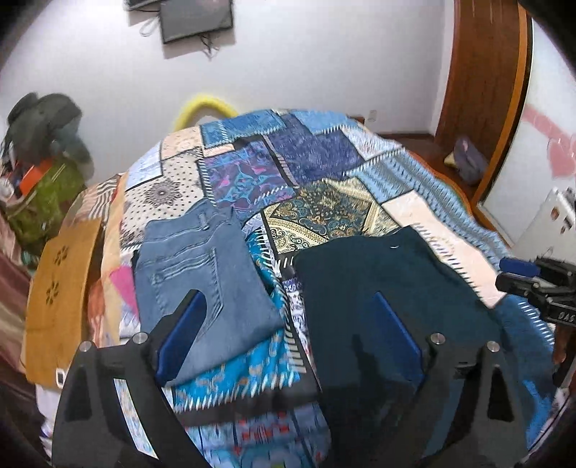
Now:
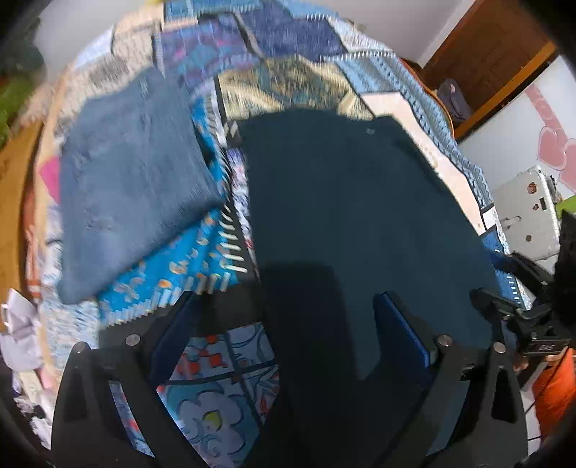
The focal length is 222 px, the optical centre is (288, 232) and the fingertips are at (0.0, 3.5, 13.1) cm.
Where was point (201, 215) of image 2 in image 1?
[271, 334]
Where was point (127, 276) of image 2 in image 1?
[209, 374]
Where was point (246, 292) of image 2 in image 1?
[305, 384]
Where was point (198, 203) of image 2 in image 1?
[268, 327]
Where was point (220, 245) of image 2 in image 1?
[285, 353]
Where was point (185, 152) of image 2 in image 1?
[252, 286]
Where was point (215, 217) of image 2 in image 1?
[281, 335]
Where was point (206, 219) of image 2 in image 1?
[274, 337]
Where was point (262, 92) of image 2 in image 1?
[303, 226]
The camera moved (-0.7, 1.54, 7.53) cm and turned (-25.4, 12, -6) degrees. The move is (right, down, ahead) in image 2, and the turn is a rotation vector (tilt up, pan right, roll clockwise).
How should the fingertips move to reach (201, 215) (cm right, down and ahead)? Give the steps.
Match in image 1: (271, 334)
Lens distortion: too large to triangulate
Depth by eye ≈ 16.4 cm
Right of the camera ≈ -6.8 cm
Down from the camera ≈ -1.3 cm
Offset = (right, down, depth) − fingertips = (-6.8, -1.3, 16.4) − (0.0, 3.5, 13.1) = (-6.8, -4.8, 3.3) cm
Would closing now pinch that exact spot? no
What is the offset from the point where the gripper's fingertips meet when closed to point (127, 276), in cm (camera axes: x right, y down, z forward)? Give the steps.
Match in image 1: (209, 374)
Lens distortion: too large to triangulate
Depth by eye ≈ 16.8 cm
Right of the camera ≈ -15.4 cm
Down from the camera ≈ 4.2 cm
Offset = (right, down, depth) − fingertips = (-15.4, 4.2, 16.8) − (0.0, 3.5, 13.1) = (-15.4, 0.7, 3.7) cm
Would closing now pinch that exact spot? no
